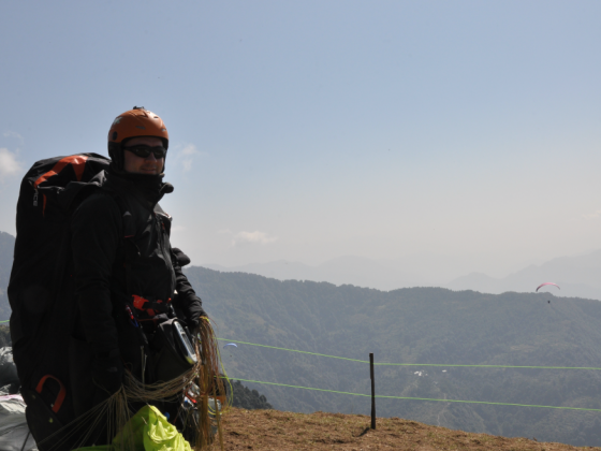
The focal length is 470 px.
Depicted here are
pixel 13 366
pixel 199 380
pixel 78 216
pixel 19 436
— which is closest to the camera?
pixel 78 216

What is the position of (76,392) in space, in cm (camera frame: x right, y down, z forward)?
(-111, 82, 231)

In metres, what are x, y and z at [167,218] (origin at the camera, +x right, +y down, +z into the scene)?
(-0.82, -0.04, 2.91)

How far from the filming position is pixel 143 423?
89.5 inches

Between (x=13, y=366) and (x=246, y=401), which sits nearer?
(x=13, y=366)

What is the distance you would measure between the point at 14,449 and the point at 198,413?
8.56 feet

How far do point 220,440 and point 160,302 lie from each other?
95 centimetres

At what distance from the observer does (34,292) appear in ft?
8.09

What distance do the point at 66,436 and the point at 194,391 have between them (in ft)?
2.52

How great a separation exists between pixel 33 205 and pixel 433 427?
7.63 meters

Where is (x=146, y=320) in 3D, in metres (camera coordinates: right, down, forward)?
(-0.83, 0.51, 2.51)

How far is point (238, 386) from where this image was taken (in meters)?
39.4

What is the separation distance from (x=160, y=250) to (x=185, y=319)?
552 millimetres

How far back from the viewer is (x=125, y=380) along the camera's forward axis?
2.39 metres

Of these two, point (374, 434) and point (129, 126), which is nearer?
point (129, 126)

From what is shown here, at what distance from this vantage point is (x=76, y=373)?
2.33 metres

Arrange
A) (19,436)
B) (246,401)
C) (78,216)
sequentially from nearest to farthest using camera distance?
1. (78,216)
2. (19,436)
3. (246,401)

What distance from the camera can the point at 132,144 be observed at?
8.55 feet

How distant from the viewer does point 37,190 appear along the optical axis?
245cm

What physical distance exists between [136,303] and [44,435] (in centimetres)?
79

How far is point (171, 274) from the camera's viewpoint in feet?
8.80

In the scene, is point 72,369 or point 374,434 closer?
point 72,369

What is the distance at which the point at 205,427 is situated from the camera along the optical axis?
288cm
